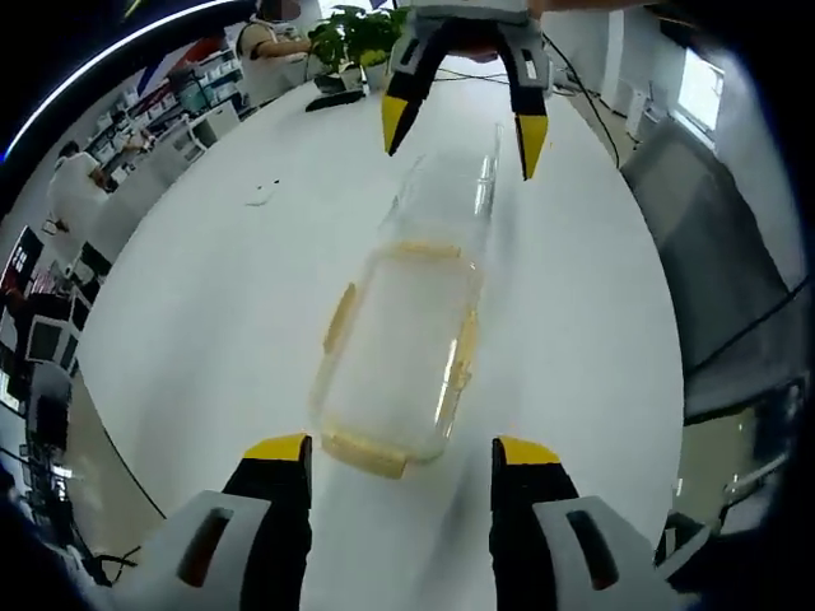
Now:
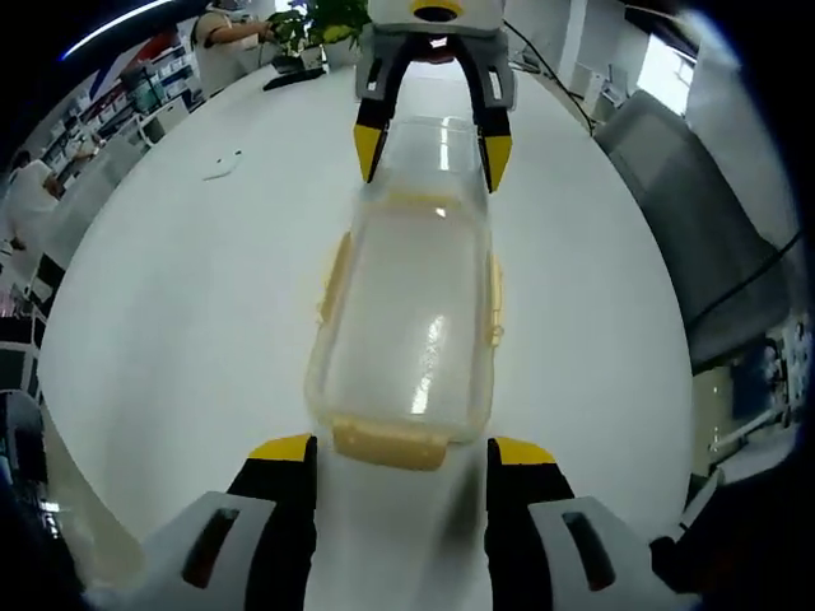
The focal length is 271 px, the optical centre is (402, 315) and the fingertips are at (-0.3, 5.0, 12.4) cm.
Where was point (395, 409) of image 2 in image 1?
[373, 427]
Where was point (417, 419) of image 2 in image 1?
[387, 437]
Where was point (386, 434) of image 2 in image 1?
[360, 447]
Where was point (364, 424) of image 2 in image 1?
[345, 437]
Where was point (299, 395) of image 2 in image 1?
[303, 406]
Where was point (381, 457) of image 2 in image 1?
[361, 465]
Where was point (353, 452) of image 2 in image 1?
[340, 457]
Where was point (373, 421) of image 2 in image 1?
[353, 435]
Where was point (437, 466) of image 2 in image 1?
[399, 477]
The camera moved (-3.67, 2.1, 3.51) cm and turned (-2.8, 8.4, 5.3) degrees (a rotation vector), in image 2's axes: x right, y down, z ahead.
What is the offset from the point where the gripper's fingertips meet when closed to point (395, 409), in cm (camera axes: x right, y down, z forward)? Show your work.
In image 1: (373, 427)
Lens distortion: small
Without the rotation = (373, 427) rotated by (2.8, -8.4, -5.3) degrees = (343, 418)
Parallax in x = 343 - 395 = -52 px
Pixels from centre = 343 - 402 = -59 px
Depth = (focal length · move right - pixels from centre · move ahead) / parallax = (271 · (-3.67) - (-59) · 3.51) / (-52) = (-994.57 - (-207.09)) / (-52) = -787.48 / (-52) = 15.1 cm
Right of the camera ≈ -0.4 cm
Down from the camera ≈ 5.5 cm
Offset = (right, down, depth) - fingertips = (-0.4, 5.5, 15.1) - (-0.3, 5.0, 12.4) = (-0.1, 0.5, 2.7) cm
Between the fingers? no
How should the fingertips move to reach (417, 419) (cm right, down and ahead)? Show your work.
In image 1: (387, 437)
Lens distortion: small
Without the rotation = (387, 437) rotated by (2.8, -8.4, -5.3) degrees = (358, 426)
Parallax in x = 358 - 417 = -59 px
Pixels from centre = 358 - 402 = -44 px
Depth = (focal length · move right - pixels from centre · move ahead) / parallax = (271 · (-3.67) - (-44) · 3.51) / (-59) = (-994.57 - (-154.44)) / (-59) = -840.13 / (-59) = 14.2 cm
Right of the camera ≈ 0.8 cm
Down from the camera ≈ 5.8 cm
Offset = (right, down, depth) - fingertips = (0.8, 5.8, 14.2) - (-0.3, 5.0, 12.4) = (1.1, 0.8, 1.8) cm
Between the fingers? no
